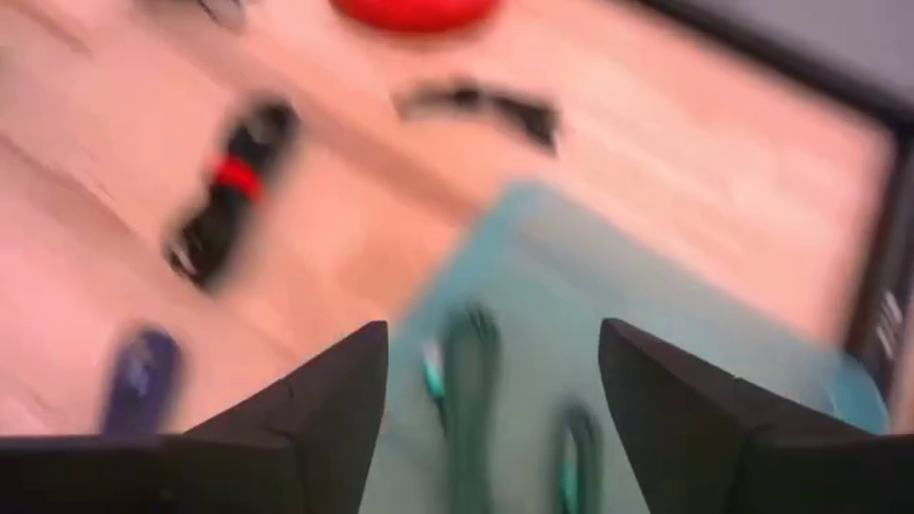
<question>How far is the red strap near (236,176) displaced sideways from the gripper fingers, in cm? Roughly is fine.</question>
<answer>left by 13 cm</answer>
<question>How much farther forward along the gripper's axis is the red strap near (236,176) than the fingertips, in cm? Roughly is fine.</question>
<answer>16 cm</answer>
